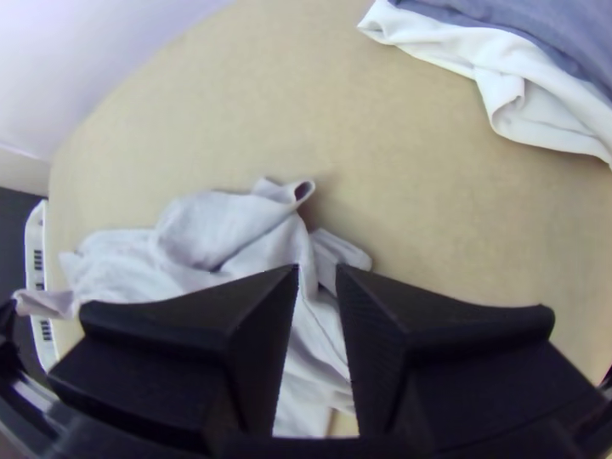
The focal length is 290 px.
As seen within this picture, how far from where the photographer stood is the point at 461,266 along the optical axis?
20.1cm

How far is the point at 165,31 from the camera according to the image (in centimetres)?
44.4

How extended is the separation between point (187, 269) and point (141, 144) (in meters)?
0.227

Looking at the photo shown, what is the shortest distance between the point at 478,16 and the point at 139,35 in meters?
0.608

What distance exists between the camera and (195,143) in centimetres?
32.0

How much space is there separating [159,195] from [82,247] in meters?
0.265

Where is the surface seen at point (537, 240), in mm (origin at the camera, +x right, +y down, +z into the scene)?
(179, 15, 175)

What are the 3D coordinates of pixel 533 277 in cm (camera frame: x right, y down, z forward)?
(17.5, 4.4, 17.6)

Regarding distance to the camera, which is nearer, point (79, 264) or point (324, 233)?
point (324, 233)

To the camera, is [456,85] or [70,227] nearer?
[456,85]

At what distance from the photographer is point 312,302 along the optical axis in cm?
22.3

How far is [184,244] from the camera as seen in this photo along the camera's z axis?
11.29 inches

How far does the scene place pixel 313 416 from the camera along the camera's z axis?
0.786 ft

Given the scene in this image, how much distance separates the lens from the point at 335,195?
0.246 m

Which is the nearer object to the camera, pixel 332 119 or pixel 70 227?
pixel 332 119

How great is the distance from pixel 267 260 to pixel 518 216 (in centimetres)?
20.5

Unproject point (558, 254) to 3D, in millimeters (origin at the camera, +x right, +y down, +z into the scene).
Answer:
(197, 27, 167)

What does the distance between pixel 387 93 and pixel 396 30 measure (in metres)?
0.061

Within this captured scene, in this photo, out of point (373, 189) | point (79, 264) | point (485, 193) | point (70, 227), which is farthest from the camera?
point (70, 227)

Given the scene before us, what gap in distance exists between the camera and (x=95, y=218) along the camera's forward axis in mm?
418

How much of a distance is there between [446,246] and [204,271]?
0.709 feet

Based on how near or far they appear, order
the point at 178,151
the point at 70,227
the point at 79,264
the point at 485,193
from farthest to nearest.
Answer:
1. the point at 70,227
2. the point at 79,264
3. the point at 178,151
4. the point at 485,193

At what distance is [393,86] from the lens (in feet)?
0.748
